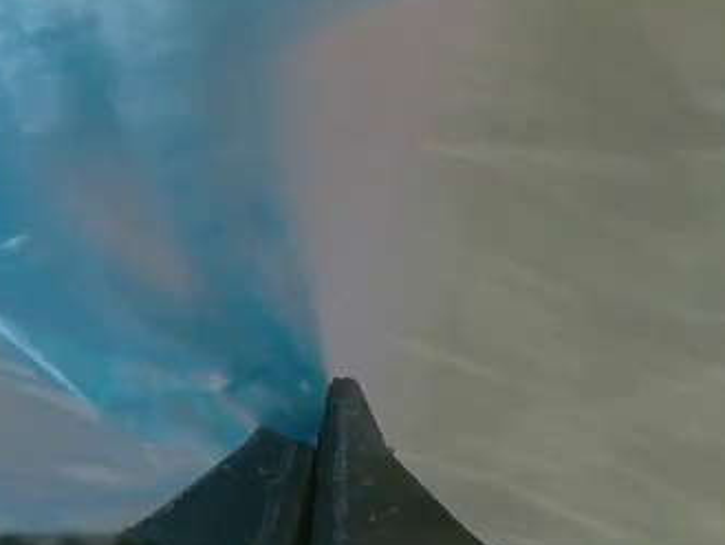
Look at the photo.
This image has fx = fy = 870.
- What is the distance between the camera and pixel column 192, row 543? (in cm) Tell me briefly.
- Around 8 centimeters.
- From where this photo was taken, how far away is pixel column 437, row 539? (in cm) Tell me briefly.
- Looks like 8 centimeters.
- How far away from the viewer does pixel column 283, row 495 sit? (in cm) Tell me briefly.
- That's 9 centimeters.
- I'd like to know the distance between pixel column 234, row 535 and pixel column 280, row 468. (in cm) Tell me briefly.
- They're about 2 centimeters apart.
